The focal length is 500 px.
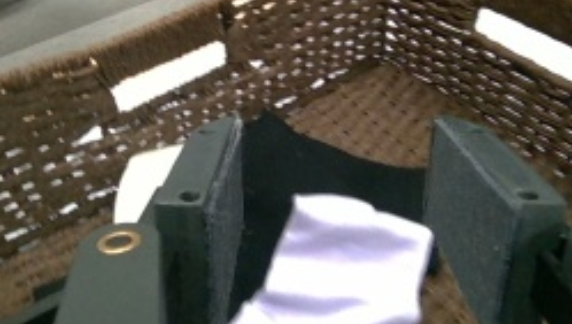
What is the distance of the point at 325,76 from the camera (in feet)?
1.275

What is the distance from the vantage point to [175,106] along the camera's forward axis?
319mm

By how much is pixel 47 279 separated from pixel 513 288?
281mm

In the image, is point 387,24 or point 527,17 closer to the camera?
point 527,17

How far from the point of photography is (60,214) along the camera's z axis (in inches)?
12.54

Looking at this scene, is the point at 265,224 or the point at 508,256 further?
the point at 265,224

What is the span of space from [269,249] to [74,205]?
0.434ft

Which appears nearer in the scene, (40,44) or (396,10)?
(396,10)

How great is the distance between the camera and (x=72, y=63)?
26.4cm

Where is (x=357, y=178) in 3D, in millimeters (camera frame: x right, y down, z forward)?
(45, 10, 315)

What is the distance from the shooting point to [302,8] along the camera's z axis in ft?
1.109

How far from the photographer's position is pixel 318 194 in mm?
290

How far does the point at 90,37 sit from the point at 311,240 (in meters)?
1.500

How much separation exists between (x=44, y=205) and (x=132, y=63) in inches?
4.04

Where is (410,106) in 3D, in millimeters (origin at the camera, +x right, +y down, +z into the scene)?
(95, -43, 381)

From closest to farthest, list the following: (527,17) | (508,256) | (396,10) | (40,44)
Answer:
(508,256), (527,17), (396,10), (40,44)

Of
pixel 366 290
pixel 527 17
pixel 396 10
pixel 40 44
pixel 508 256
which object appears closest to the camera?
pixel 508 256

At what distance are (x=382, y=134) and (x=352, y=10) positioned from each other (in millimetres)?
96

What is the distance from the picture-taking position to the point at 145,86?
299mm

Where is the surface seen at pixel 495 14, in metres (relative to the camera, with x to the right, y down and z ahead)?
(0.134, -0.095, 0.315)

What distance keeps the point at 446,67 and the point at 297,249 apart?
0.618ft

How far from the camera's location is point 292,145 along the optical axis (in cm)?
30.3

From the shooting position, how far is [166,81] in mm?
305
